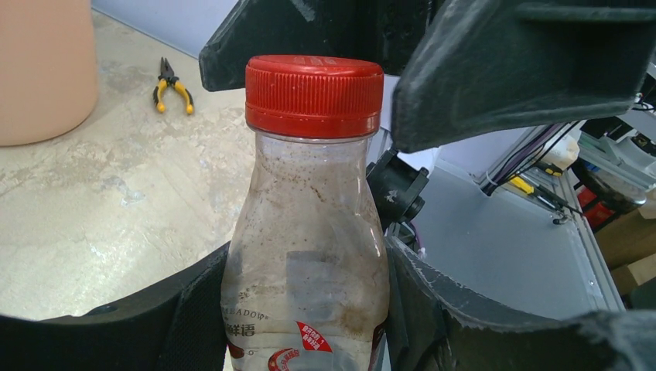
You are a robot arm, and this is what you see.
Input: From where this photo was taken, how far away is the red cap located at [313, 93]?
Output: Approximately 8.2 centimetres.
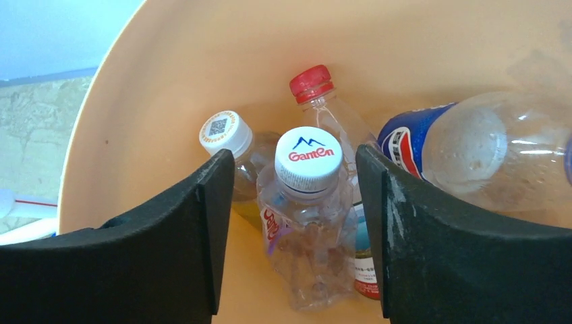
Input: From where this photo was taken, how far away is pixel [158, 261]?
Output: Approximately 7.4 centimetres.
